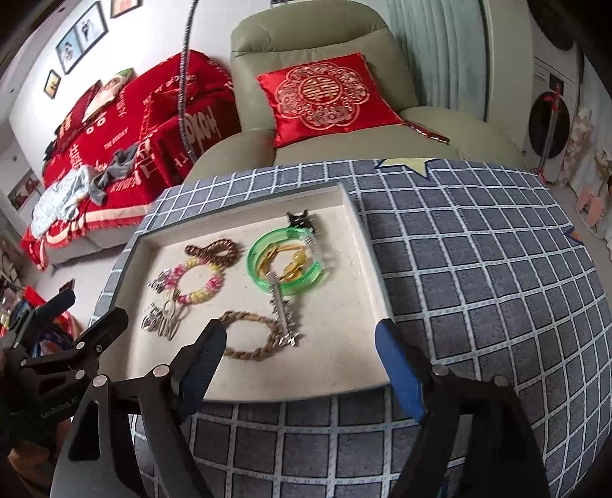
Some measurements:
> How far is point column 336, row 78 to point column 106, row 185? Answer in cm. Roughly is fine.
Roughly 119 cm.
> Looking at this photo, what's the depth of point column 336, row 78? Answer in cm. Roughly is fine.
61 cm from the camera.
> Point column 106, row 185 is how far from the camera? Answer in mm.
Maybe 879 mm.
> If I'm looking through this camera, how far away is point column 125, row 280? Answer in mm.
The depth is 244 mm.
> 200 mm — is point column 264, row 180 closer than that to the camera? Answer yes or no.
no
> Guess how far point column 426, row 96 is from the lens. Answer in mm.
763 mm from the camera.
